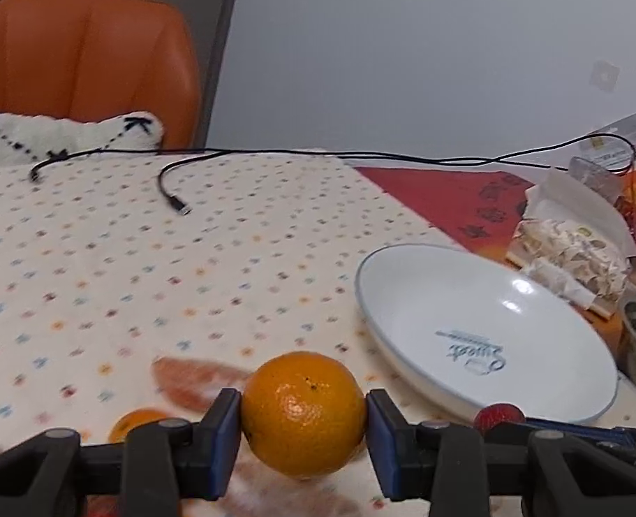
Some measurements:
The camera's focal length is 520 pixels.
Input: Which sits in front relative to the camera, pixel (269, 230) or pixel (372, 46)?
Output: Looks like pixel (269, 230).
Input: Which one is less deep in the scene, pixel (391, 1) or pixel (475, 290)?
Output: Going with pixel (475, 290).
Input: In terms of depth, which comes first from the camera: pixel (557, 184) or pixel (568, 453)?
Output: Should be pixel (568, 453).
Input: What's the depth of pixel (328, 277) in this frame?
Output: 16.6 in, roughly.
